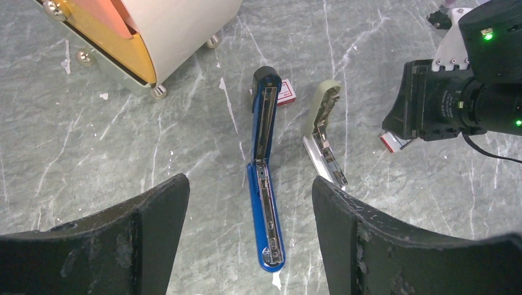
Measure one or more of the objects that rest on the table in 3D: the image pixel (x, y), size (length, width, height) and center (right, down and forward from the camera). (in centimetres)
1. blue stapler: [266, 86], [21.6, 3.3, 15.1], [1.0, 4.2, 31.9] cm

